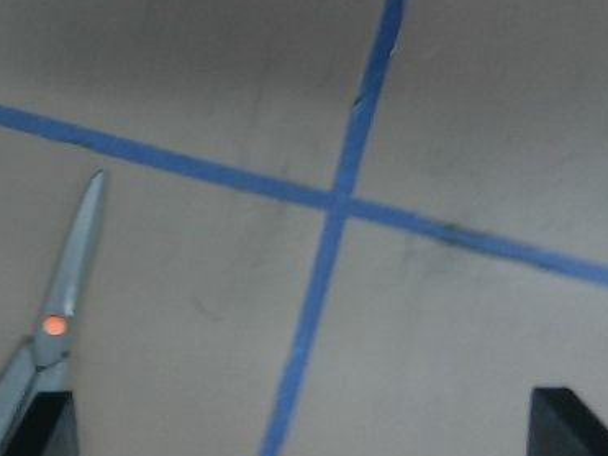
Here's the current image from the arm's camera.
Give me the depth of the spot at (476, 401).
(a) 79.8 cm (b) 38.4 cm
(b) 38.4 cm
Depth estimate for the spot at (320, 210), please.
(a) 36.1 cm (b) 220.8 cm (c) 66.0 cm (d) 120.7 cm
(a) 36.1 cm
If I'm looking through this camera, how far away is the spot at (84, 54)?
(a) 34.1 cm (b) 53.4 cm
(a) 34.1 cm
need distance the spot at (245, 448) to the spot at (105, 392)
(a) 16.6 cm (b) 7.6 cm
(b) 7.6 cm
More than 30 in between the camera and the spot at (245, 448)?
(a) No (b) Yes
(a) No
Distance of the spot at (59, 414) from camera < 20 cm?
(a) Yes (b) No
(a) Yes
